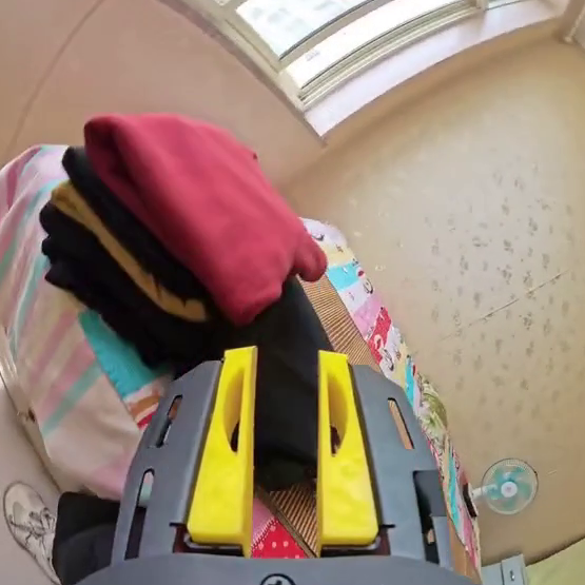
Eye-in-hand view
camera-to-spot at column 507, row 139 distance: 1.89 m
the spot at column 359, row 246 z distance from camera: 2.43 m
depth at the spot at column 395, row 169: 2.27 m
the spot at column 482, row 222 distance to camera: 2.03 m
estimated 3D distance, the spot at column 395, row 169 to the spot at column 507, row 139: 0.98 m
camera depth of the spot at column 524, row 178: 1.87 m
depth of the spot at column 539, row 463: 1.79 m
